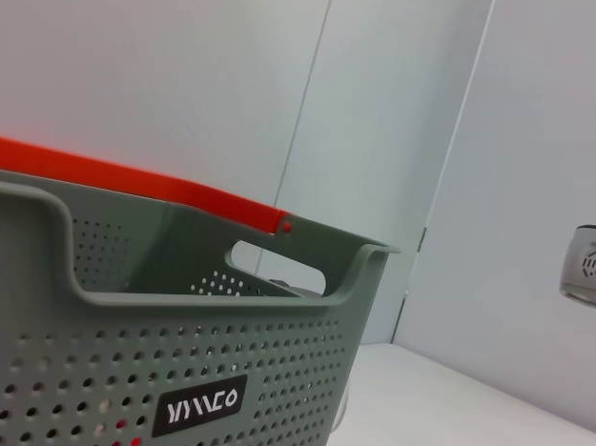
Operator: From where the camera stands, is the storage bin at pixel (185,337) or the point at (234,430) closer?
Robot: The storage bin at pixel (185,337)
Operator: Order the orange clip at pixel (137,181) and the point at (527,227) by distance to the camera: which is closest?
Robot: The orange clip at pixel (137,181)
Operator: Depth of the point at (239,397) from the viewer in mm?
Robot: 307 mm
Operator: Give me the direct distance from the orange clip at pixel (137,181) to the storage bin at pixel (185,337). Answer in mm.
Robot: 285 mm
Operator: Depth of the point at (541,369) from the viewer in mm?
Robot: 865 mm
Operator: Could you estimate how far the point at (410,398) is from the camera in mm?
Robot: 728 mm
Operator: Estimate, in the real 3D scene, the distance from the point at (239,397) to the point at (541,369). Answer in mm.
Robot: 692 mm
